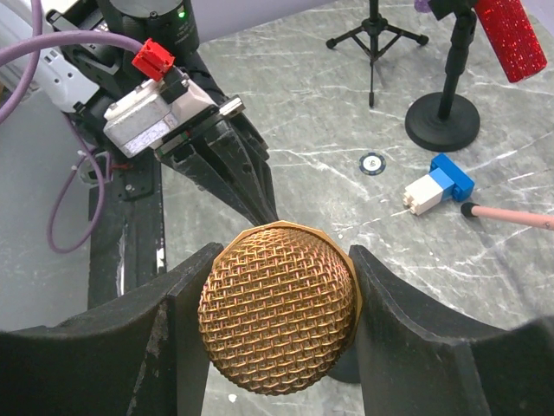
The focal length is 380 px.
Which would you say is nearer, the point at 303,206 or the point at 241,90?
the point at 303,206

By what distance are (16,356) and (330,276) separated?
7.1cm

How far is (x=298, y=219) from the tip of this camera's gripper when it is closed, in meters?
0.399

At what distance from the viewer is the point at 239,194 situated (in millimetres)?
320

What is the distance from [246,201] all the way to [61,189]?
0.495 metres

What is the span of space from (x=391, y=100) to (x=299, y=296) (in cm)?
58.3

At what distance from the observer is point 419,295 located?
0.090 m

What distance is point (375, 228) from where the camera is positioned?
0.513 metres

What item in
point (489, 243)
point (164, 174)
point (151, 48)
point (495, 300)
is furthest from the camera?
point (164, 174)

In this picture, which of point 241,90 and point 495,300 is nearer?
point 495,300

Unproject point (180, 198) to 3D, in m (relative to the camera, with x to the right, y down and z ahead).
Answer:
(-0.154, -0.016, 0.615)

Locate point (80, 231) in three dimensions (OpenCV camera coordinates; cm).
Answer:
(-31.7, 3.8, 62.4)

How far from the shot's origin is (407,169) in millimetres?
545

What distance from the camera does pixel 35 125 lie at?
2.555ft

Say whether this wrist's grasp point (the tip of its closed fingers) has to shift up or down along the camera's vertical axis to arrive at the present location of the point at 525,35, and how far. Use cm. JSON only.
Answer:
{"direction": "up", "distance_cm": 19.4}

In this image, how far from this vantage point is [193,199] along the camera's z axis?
1.991 ft

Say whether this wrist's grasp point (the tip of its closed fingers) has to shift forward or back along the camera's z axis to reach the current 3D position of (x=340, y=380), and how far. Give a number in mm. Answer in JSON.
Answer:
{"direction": "forward", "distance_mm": 280}

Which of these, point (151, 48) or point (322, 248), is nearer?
point (322, 248)

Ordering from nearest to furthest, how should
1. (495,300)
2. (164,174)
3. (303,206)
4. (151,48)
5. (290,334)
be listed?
(290,334) < (151,48) < (495,300) < (303,206) < (164,174)

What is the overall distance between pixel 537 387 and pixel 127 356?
0.062m

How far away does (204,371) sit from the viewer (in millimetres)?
119

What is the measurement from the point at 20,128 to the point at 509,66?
0.866 metres

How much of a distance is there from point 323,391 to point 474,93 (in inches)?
19.71

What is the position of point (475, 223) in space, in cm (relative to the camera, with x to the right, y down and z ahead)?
(26.5, 2.0, 48.4)

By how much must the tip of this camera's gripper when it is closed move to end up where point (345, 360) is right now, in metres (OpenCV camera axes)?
(0.076, 0.158, 0.281)

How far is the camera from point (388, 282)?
99mm

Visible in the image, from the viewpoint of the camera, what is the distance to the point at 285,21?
0.772m
